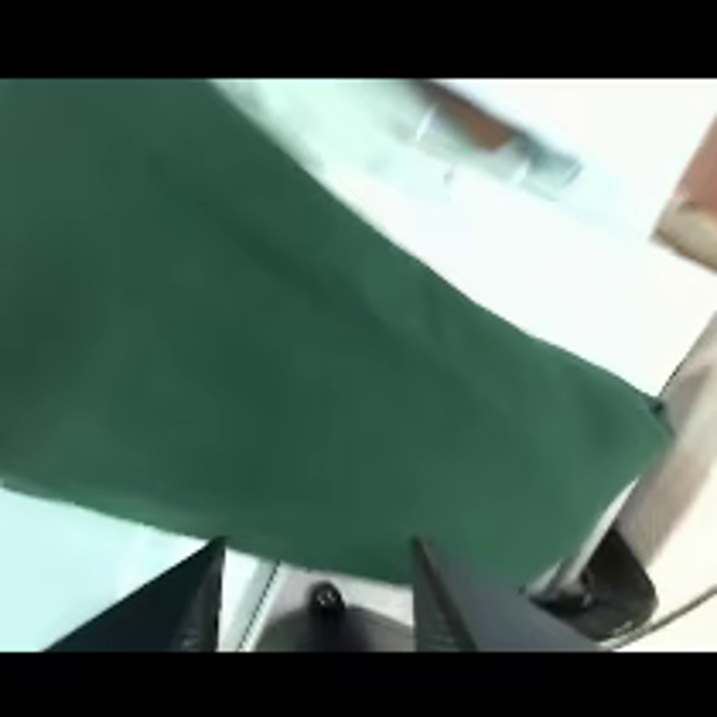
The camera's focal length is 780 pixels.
Q: Looking at this photo, what's the depth of the spot at pixel (124,175)? Roughly is fine. Tell me briefly.
A: Estimated at 11 inches.
Q: I need to know which of the spot at pixel (1,162) and the spot at pixel (653,479) is farther from the camera. Answer in a sentence.
A: The spot at pixel (653,479) is further.
Q: Which lies at a shorter distance from the camera: the spot at pixel (561,520) or the spot at pixel (29,264)? Answer in a sentence.
A: The nearer one is the spot at pixel (29,264).
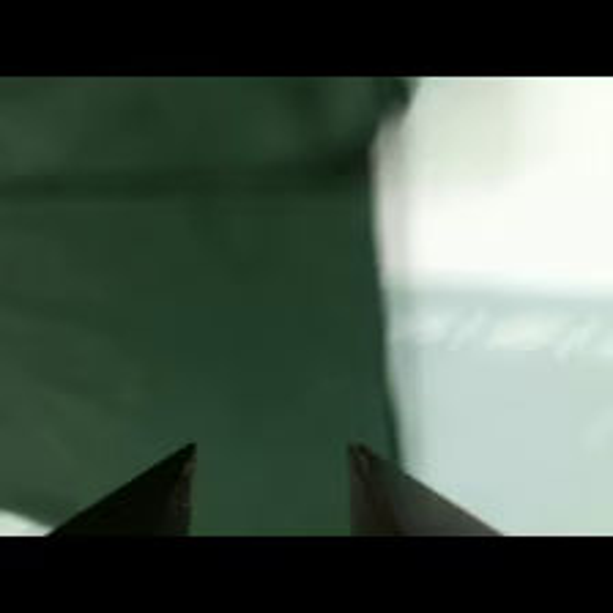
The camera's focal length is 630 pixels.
Q: Looking at this photo, what's the depth of the spot at pixel (58,127)? Roughly is fine. Tell me briefly.
A: Estimated at 11 inches.
Q: I need to know which of the spot at pixel (154,436) and the spot at pixel (94,151) is farther from the camera. Answer in a sentence.
A: The spot at pixel (154,436) is further.
Q: Which lies at a shorter distance from the camera: the spot at pixel (316,340) or the spot at pixel (214,485)? Answer in a sentence.
A: The nearer one is the spot at pixel (316,340).
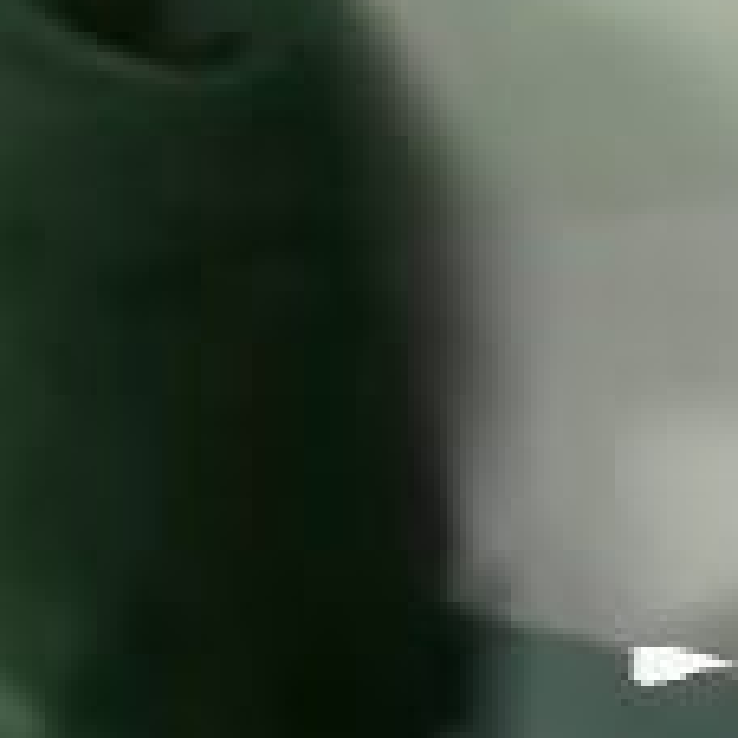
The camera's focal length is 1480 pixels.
Q: Looking at this photo, what's the depth of the spot at pixel (611,592)? Roughly is fine. Tell me briefly.
A: Estimated at 6 inches.
Q: Which lies at a shorter distance from the camera: the spot at pixel (721,339) or the spot at pixel (566,585)? Answer in a sentence.
A: The nearer one is the spot at pixel (721,339).
